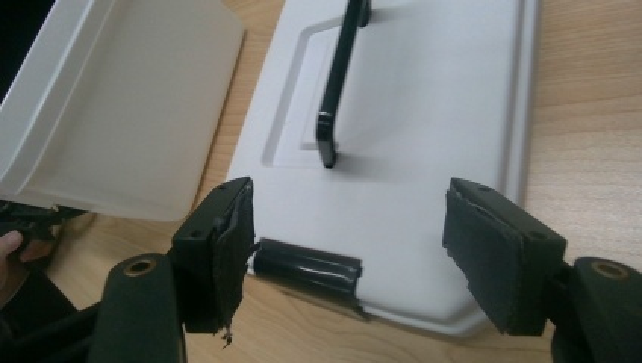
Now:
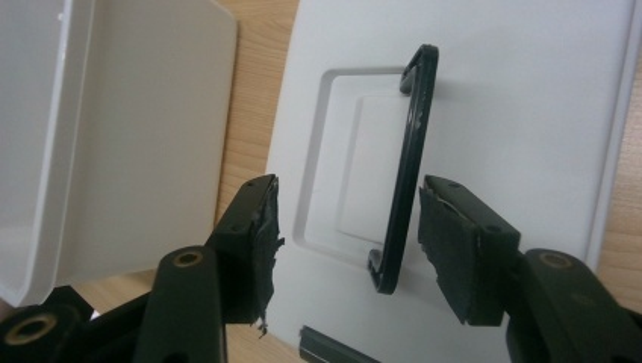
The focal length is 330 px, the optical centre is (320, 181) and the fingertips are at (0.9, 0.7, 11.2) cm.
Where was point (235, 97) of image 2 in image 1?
[234, 83]
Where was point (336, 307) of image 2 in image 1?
[306, 218]
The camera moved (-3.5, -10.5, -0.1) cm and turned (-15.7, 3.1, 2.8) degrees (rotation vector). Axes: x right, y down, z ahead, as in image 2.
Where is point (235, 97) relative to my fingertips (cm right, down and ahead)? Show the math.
In image 1: (234, 83)
Lens distortion: small
With the camera's turn undone = (234, 83) rotated by (15.7, -3.1, -2.8) degrees = (194, -24)
Disparity in y = -24 - 97 = -121 px
Pixels from centre = -24 - 181 = -205 px
Depth = (focal length × move down - pixels from centre × move ahead) / disparity = (330 × (-10.5) - (-205) × (-0.1)) / (-121) = (-3465 - 20.5) / (-121) = -3485.5 / (-121) = 28.8 cm
Right of the camera = (x - centre x) × depth / focal length = (235 - 320) × 28.8 / 330 = -7.4 cm
Down from the camera = (y - centre y) × depth / focal length = (97 - 181) × 28.8 / 330 = -7.3 cm
From the fingertips = (right, down, depth) - fingertips = (-7.4, -7.3, 28.8) - (0.9, 0.7, 11.2) = (-8.3, -8.0, 17.6) cm
Between the fingers? no
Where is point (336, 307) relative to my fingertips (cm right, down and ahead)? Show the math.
In image 1: (306, 218)
Lens distortion: small
With the camera's turn undone = (306, 218) rotated by (15.7, -3.1, -2.8) degrees = (287, 128)
Disparity in y = 128 - 307 = -179 px
Pixels from centre = 128 - 181 = -53 px
Depth = (focal length × move down - pixels from centre × move ahead) / disparity = (330 × (-10.5) - (-53) × (-0.1)) / (-179) = (-3465 - 5.3) / (-179) = -3470.3 / (-179) = 19.4 cm
Right of the camera = (x - centre x) × depth / focal length = (336 - 320) × 19.4 / 330 = 0.9 cm
Down from the camera = (y - centre y) × depth / focal length = (307 - 181) × 19.4 / 330 = 7.4 cm
From the fingertips = (right, down, depth) - fingertips = (0.9, 7.4, 19.4) - (0.9, 0.7, 11.2) = (0.0, 6.7, 8.2) cm
Between the fingers? no
